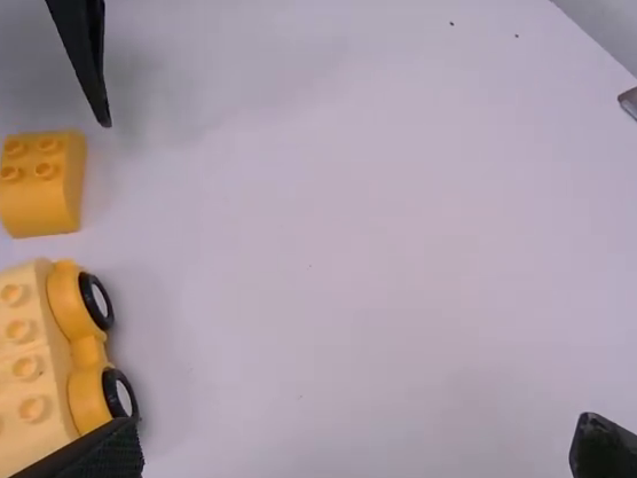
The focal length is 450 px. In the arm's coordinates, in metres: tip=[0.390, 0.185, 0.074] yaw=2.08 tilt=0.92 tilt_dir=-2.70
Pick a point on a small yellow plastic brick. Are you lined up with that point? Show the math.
Small yellow plastic brick: pixel (38, 190)
Where the gripper would land if lowered straight down: (335, 471)
Error right in the picture ≈ -0.148 m
Error up in the picture ≈ 0.126 m
Picture right, in the arm's axes = (cos(yaw), sin(yaw)) = (cos(2.08), sin(2.08)) = (-0.487, 0.873)
Picture up, in the arm's axes = (-sin(yaw), cos(yaw)) = (-0.873, -0.487)
Move = error right × picture right + error up × picture up = -0.148 × (-0.487, 0.873) + 0.126 × (-0.873, -0.487) = (-0.038, -0.191) m
New position = tip + move = (0.390, 0.185) + (-0.038, -0.191) = (0.352, -0.006) m
Distance to move = √((-0.038)² + (-0.191)²) = 0.195 m
Lined up (within 0.02 m)? 0.195 ≥ 0.02, so no
